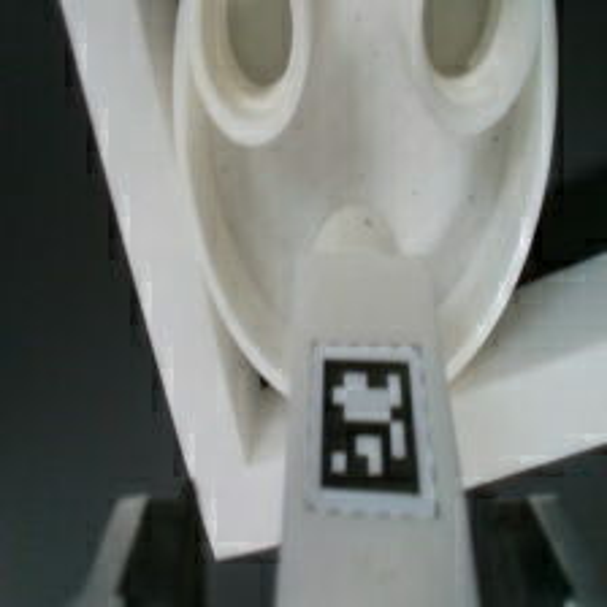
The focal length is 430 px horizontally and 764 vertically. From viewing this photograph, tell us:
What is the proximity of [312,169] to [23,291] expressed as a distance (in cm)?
11.9

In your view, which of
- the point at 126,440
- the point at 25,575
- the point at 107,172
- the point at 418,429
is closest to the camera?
the point at 418,429

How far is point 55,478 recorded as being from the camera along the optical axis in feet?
0.62

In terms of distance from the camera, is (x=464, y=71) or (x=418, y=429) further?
(x=464, y=71)

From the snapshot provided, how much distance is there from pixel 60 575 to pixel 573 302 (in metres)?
0.23

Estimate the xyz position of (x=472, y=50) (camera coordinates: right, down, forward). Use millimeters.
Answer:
(50, -42, 129)

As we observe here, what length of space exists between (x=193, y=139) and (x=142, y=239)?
0.90 inches

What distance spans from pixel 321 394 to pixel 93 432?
5.05 inches

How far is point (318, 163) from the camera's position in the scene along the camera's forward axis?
0.463 ft

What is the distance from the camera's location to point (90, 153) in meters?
0.15

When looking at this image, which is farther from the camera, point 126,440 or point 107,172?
point 126,440

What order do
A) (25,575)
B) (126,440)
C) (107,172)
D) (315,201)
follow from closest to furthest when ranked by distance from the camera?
(107,172) < (315,201) < (126,440) < (25,575)

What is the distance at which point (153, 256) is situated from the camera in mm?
129

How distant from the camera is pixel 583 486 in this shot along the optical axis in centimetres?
16.9

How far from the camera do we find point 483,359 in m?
0.14

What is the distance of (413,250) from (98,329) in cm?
12.2

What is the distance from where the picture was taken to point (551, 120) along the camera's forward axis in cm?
11.2

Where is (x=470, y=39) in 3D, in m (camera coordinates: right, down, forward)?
(0.049, -0.044, 0.129)

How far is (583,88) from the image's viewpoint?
0.14 metres

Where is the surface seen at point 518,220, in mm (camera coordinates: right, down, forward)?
(59, -12, 120)

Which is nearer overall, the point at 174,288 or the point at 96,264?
the point at 174,288

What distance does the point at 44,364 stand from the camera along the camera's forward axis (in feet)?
0.58

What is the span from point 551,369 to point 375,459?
6.8 centimetres
